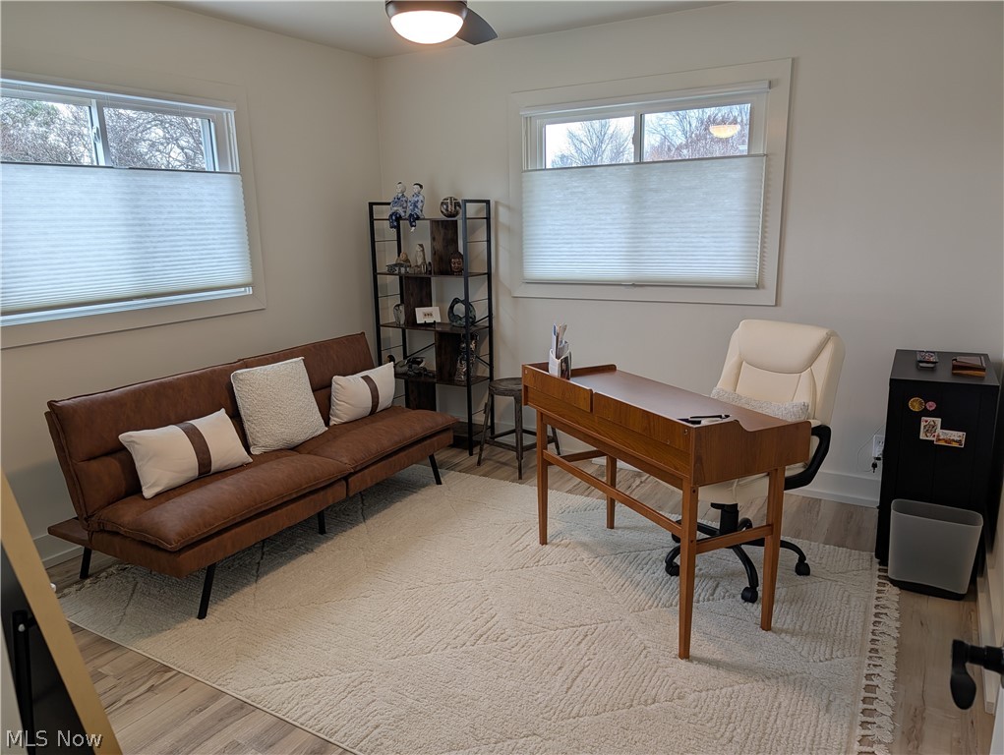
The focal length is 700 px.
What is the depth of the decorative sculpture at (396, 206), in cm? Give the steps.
Opposite edges: (401, 182), (395, 230)
Physical span ≈ 29.2 cm
Span in the image = sqrt((401 - 395)^2 + (230 - 182)^2) = 48 px
Distance = focal length * physical span / span in the image = 700 * 29.2 / 48 = 425.8 cm
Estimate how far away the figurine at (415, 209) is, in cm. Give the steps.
Opposite edges: (417, 182), (413, 229)
Physical span ≈ 27.8 cm
Span in the image = sqrt((417 - 413)^2 + (229 - 182)^2) = 47 px
Distance = focal length * physical span / span in the image = 700 * 27.8 / 47 = 414.0 cm
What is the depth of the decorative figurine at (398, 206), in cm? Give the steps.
Opposite edges: (401, 182), (395, 229)
Physical span ≈ 29.0 cm
Span in the image = sqrt((401 - 395)^2 + (229 - 182)^2) = 47 px
Distance = focal length * physical span / span in the image = 700 * 29.0 / 47 = 431.9 cm
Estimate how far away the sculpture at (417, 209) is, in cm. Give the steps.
Opposite edges: (418, 183), (413, 229)
Physical span ≈ 27.7 cm
Span in the image = sqrt((418 - 413)^2 + (229 - 183)^2) = 46 px
Distance = focal length * physical span / span in the image = 700 * 27.7 / 46 = 421.5 cm
